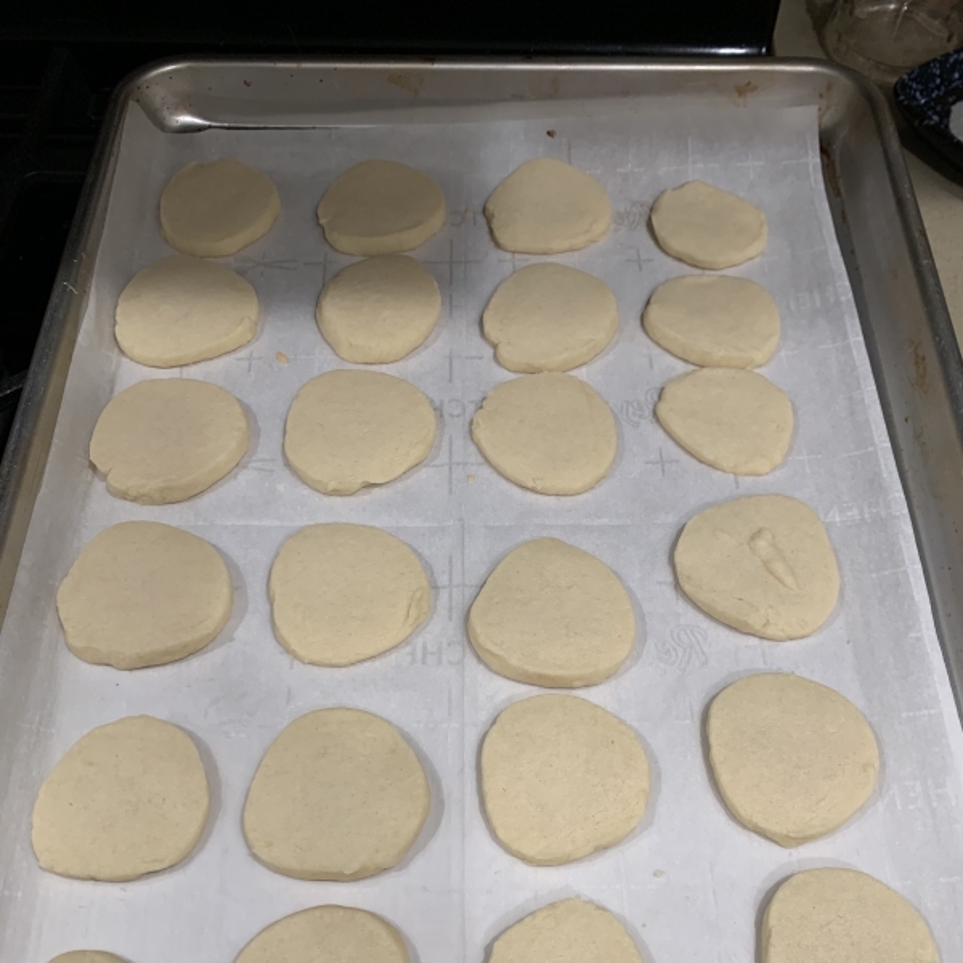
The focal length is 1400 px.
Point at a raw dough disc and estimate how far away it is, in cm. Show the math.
Pixel: (336, 798)
Edge pixels: (247, 843), (416, 756)
Apparent size = √((416 − 247)² + (843 − 756)²) = 190 px
Actual size ≈ 5.6 cm
Depth = focal length × actual size ÷ apparent size = 1400 × 5.6 ÷ 190 = 41.3 cm
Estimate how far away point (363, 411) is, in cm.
48.7
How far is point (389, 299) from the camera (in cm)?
51.1
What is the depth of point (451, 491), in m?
0.47
